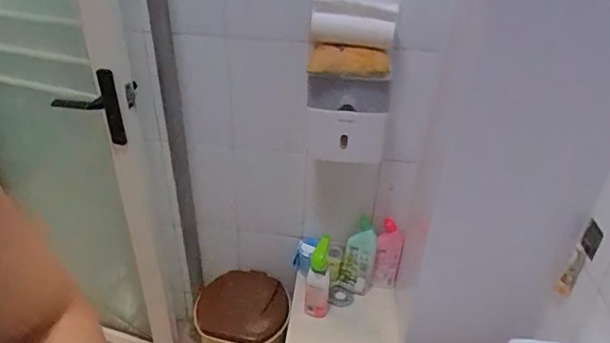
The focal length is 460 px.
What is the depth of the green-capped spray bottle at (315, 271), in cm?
129.4
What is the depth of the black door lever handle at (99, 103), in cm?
101.2
